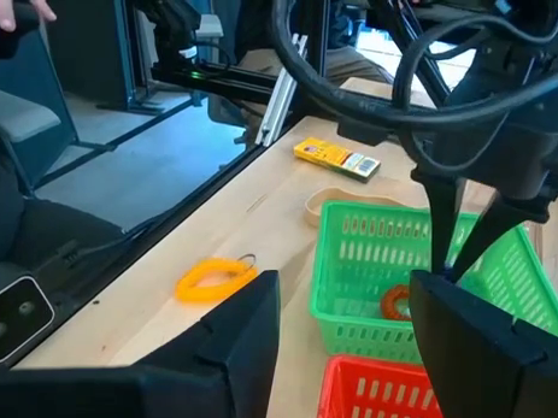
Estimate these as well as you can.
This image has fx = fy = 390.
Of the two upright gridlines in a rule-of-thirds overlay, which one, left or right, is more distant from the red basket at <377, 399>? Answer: left
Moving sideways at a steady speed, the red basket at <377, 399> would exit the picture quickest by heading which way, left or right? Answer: right
